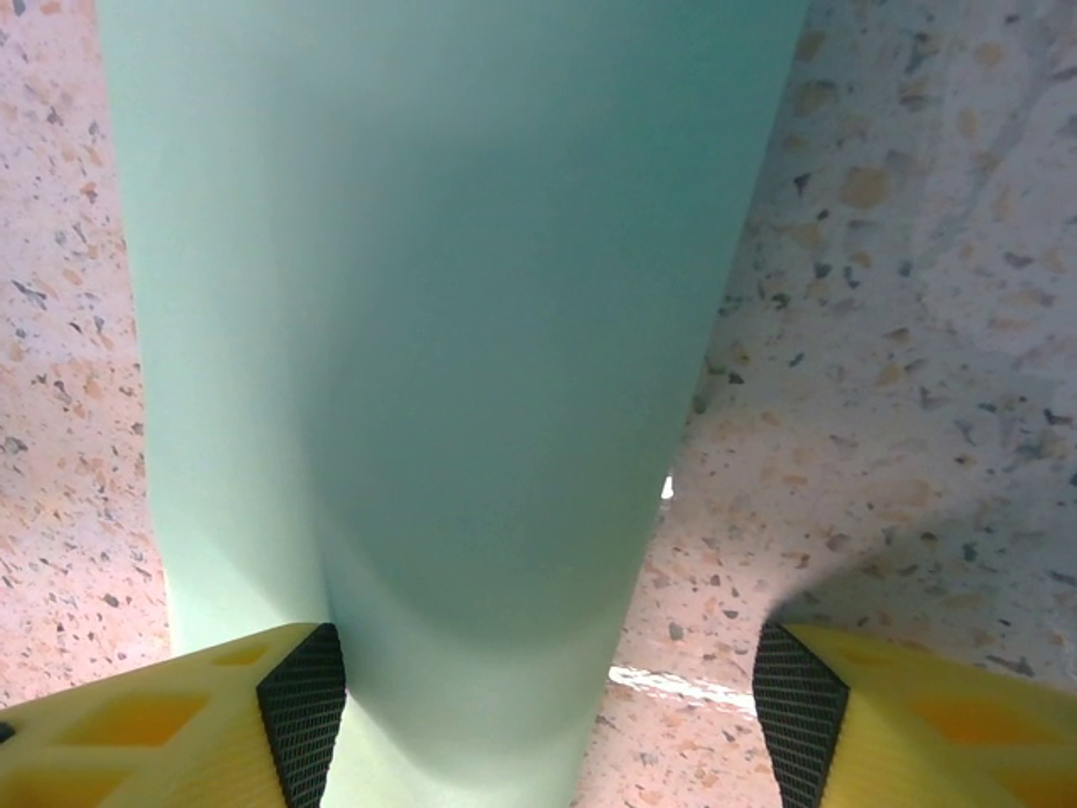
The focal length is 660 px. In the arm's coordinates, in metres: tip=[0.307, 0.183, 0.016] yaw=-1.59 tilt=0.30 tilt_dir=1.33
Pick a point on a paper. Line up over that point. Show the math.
Paper: at (455, 337)
Spot straight below the gripper: (550, 655)
Error right in the picture ≈ -0.009 m
Error up in the picture ≈ 0.048 m
Picture right, in the arm's axes = (cos(yaw), sin(yaw)) = (cos(-1.59), sin(-1.59)) = (-0.019, -1.000)
Picture up, in the arm's axes = (-sin(yaw), cos(yaw)) = (1.000, -0.019)
Move = error right · picture right + error up · picture up = -0.009 · (-0.019, -1.000) + 0.048 · (1.000, -0.019) = (0.048, 0.008) m
Target = tip + move = (0.307, 0.183) + (0.048, 0.008) = (0.355, 0.191) m
Length of the move = √(0.048² + 0.008²) = 0.049 m
Already lined up (within 0.02 m)? 0.049 ≥ 0.02, so no
